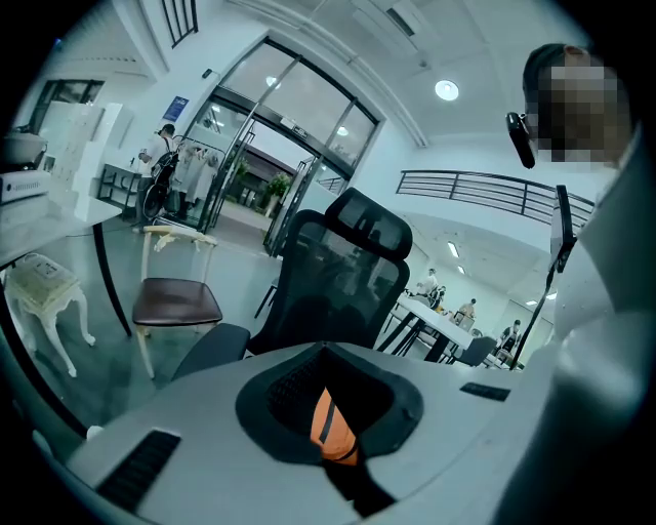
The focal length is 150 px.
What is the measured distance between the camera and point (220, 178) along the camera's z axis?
2338 millimetres

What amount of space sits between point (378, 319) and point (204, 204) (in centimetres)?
328.6

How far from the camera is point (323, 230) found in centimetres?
53.3

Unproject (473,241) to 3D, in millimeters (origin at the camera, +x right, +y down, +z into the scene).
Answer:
(3783, -568, 3177)

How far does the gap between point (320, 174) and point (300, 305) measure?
3.589 meters

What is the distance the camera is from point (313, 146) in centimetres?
281.6

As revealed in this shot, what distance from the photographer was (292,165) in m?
3.316

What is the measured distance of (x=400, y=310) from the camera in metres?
2.128

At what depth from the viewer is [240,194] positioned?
3.503 m

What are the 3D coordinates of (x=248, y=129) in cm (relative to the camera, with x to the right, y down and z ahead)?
(-153.8, -258.0, 224.9)

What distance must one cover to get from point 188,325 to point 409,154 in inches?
220.91

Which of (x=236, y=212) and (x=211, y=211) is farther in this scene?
(x=236, y=212)

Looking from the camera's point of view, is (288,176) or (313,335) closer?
(313,335)

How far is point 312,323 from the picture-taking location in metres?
0.524

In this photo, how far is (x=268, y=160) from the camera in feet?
10.090

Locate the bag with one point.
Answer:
[333, 432]

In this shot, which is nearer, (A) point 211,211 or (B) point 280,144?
(A) point 211,211

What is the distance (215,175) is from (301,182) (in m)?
1.711
